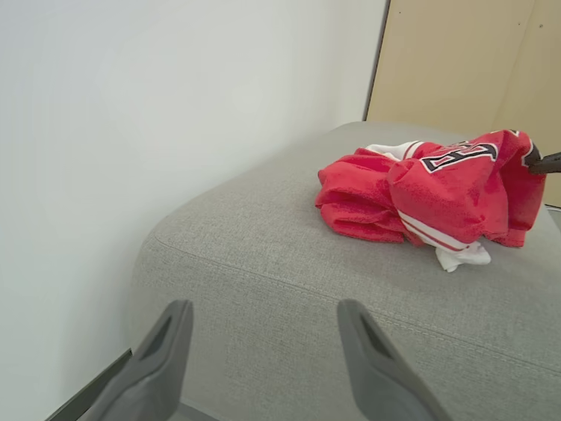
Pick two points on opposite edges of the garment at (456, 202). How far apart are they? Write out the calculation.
Real size ≈ 22.6 cm
Edge pixels: (323, 217), (542, 193)
Size in pixels = √((542 − 323)² + (217 − 193)²) = 220 px
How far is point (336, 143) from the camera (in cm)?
74.9
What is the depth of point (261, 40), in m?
0.718
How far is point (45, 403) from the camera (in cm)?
49.7
